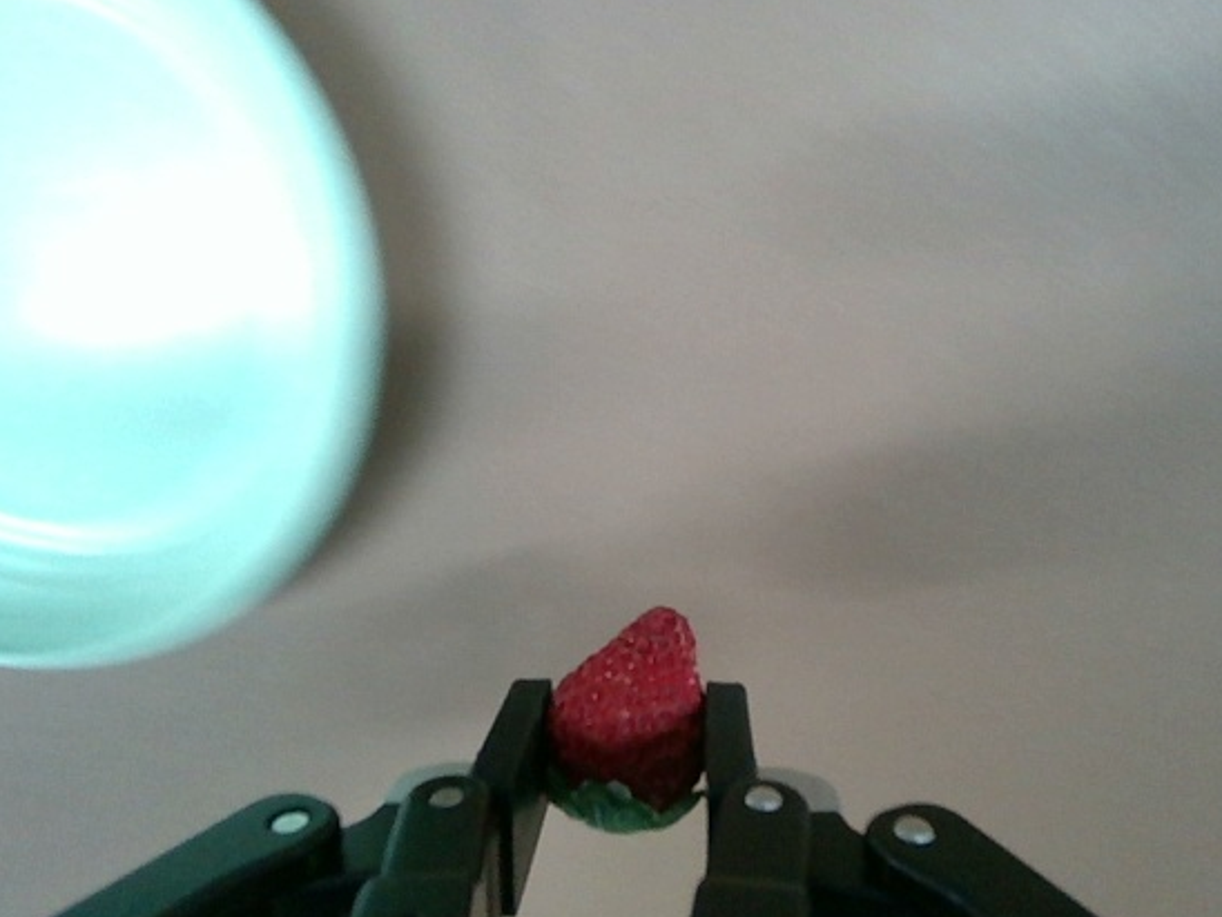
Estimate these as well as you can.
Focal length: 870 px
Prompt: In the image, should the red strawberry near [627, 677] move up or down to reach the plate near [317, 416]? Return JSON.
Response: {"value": "up"}

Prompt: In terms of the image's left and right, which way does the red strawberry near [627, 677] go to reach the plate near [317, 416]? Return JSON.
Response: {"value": "left"}

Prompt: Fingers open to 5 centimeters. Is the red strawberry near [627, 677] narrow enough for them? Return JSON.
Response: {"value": true}

